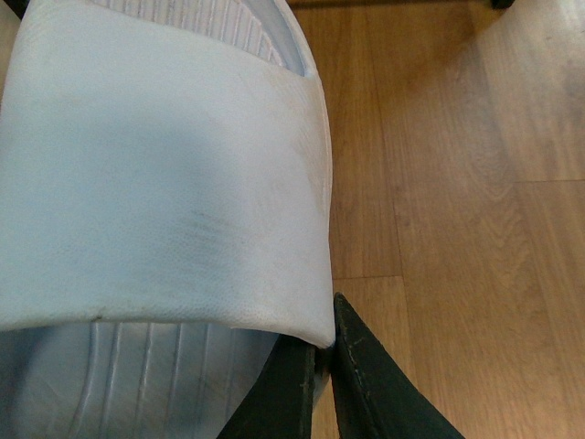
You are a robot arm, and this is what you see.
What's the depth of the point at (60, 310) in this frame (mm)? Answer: 55 mm
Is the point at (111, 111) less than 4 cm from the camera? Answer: no
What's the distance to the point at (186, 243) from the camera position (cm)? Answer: 6.3 cm
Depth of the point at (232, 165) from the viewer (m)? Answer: 0.073 m
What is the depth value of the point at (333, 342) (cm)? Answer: 7.6 cm
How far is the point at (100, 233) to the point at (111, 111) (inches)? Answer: 1.0 in
